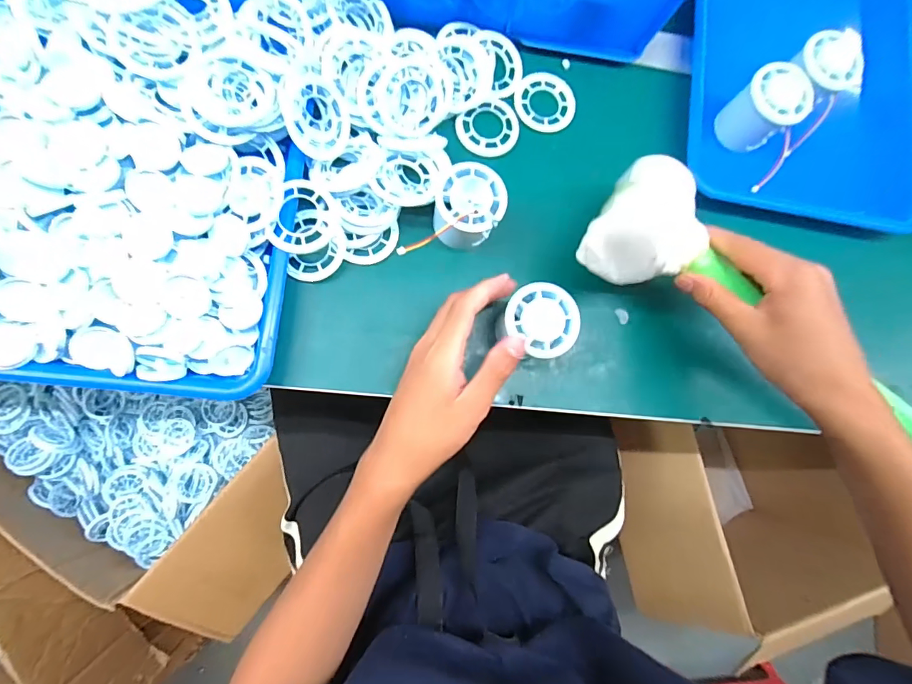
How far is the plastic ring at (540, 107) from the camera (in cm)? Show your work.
Edge pixels: (513, 103), (576, 103)
Real span ≈ 6.0 cm
Span in pixels = 576 − 513 = 63 px
Focal length ≈ 440 px
Distance = focal length × real span ÷ span in pixels = 440 × 6.0 ÷ 63 = 41.9 cm
